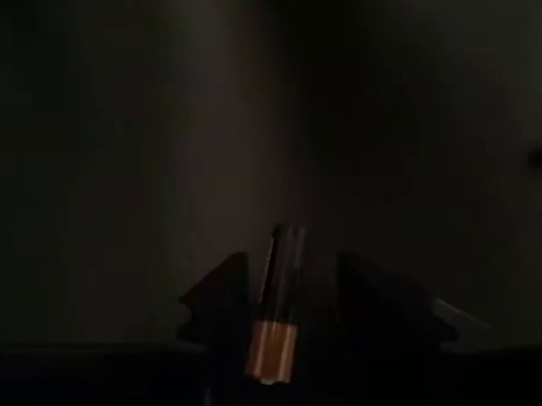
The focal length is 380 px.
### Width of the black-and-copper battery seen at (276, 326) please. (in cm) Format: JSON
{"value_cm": 1.1}

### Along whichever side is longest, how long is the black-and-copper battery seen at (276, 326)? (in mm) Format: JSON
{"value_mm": 48}

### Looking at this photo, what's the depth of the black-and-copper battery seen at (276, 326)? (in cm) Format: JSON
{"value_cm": 10.9}

